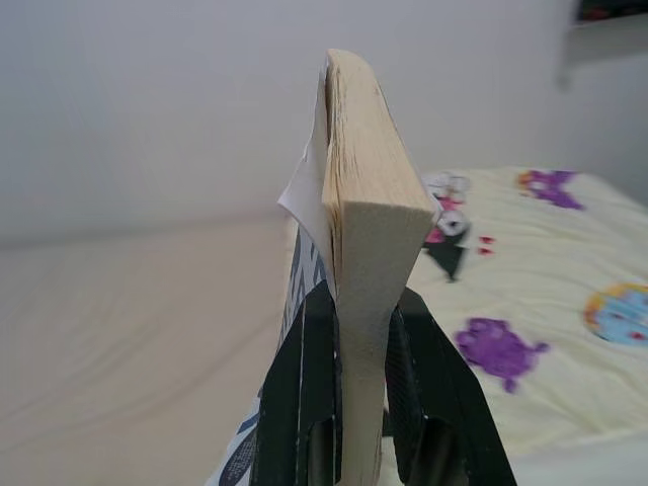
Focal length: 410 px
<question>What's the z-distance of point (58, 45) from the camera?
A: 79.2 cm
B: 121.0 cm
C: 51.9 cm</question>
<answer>A</answer>
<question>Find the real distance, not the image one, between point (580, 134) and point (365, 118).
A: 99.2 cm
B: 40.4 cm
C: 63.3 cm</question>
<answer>A</answer>
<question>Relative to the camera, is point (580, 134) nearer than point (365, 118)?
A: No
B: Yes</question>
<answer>A</answer>
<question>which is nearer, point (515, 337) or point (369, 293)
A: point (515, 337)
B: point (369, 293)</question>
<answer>B</answer>
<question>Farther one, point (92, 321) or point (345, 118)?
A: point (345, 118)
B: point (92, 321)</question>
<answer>B</answer>
